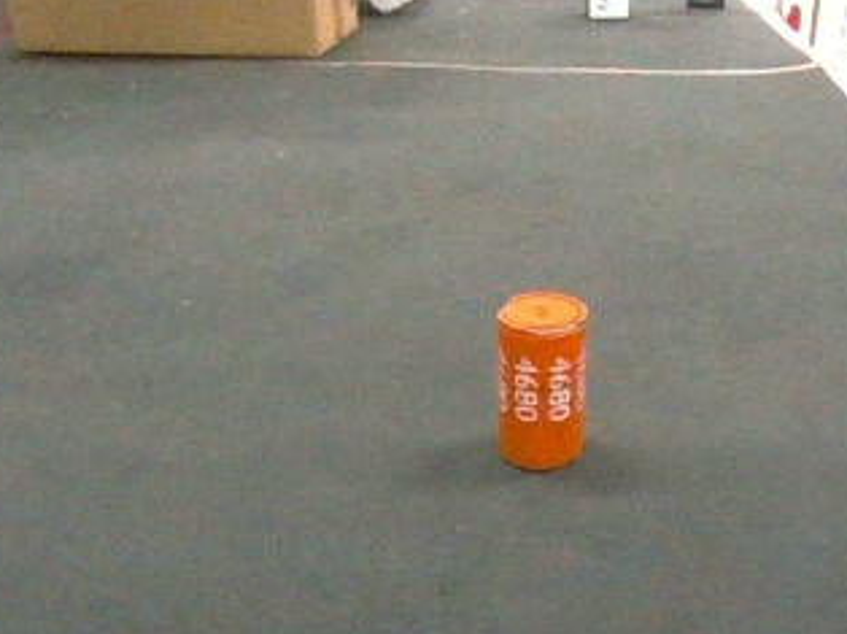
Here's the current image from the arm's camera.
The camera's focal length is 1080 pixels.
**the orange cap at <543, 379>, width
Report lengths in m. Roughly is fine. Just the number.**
0.04

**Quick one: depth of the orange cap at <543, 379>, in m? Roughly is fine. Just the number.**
0.53

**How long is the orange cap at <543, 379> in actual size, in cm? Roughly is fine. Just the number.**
9

